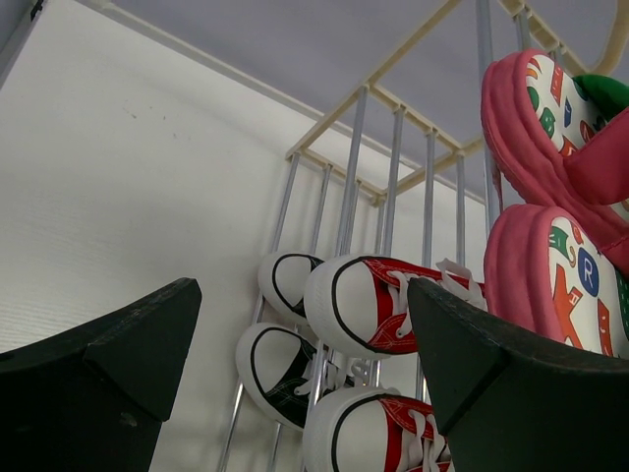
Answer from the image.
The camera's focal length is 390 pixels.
Say the depth of point (195,241). Give it in cm. Answer: 48.4 centimetres
Estimate how far from the lens the black sneakers seen at (280,365) is. Give it in cm. Answer: 41.8 centimetres
How far back from point (367,422) is point (250,110) along the optical axis? Give it in cm. Answer: 32.9 centimetres
Out of point (215,162) and point (495,152), which is closer in? Answer: point (495,152)
Determine whether point (587,79) is positioned at a distance of less than 60 centimetres from the camera. Return a boolean. Answer: true
